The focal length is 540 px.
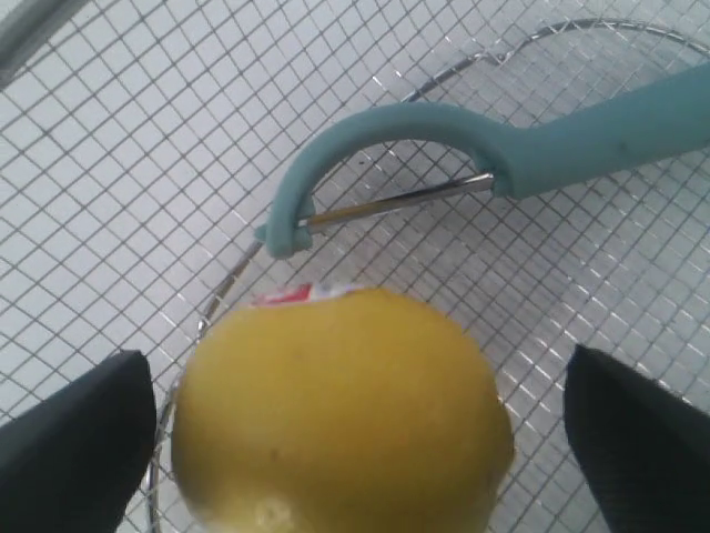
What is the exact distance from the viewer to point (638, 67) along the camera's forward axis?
170mm

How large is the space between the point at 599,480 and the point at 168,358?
104 mm

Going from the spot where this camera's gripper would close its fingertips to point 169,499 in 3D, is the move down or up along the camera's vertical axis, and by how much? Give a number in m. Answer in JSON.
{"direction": "down", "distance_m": 0.032}

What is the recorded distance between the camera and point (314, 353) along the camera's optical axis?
0.09 m

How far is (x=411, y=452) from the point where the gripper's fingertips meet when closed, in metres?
0.04

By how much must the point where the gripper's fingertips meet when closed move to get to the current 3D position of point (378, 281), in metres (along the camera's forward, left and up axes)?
(0.033, -0.005, 0.021)

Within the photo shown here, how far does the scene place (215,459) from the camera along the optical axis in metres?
0.09

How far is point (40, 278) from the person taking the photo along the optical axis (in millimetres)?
130

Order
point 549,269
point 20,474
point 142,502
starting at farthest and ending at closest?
point 549,269 → point 142,502 → point 20,474

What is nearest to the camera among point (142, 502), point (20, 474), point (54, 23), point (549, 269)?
point (20, 474)

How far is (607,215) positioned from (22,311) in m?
0.15

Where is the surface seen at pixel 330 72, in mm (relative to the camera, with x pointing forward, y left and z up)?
(154, 7, 48)

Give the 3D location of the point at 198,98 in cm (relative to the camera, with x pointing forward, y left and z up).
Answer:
(13.8, 3.9, 3.6)

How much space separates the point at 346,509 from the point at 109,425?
4.6cm

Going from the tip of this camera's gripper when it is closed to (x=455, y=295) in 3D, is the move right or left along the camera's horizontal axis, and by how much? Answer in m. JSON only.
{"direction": "right", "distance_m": 0.027}

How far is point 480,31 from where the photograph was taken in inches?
6.62

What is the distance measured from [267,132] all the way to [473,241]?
65mm

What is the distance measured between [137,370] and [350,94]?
9.4 cm

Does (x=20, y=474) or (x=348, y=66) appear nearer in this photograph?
(x=20, y=474)

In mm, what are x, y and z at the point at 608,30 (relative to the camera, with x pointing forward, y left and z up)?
(172, -79, 66)

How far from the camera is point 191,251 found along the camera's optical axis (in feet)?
0.48

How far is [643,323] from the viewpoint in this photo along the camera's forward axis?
0.15 m

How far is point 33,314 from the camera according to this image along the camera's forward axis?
130 mm

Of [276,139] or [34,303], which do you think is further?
[276,139]

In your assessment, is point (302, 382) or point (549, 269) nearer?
point (302, 382)

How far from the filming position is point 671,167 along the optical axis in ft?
0.54

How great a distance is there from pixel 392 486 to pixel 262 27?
113mm
